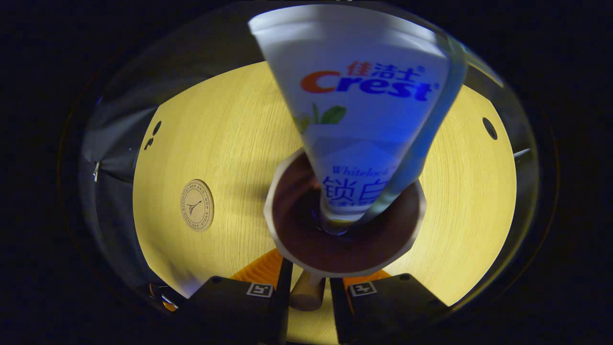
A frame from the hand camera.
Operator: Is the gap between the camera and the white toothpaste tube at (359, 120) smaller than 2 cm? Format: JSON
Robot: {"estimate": false}
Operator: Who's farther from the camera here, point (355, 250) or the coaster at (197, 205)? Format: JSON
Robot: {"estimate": "coaster at (197, 205)"}
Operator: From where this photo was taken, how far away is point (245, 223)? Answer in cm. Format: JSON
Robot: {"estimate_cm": 18.1}
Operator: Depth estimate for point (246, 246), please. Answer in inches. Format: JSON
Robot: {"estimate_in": 6.9}
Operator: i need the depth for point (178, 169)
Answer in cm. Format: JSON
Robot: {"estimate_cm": 22.3}
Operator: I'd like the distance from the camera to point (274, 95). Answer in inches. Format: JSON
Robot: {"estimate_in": 8.0}
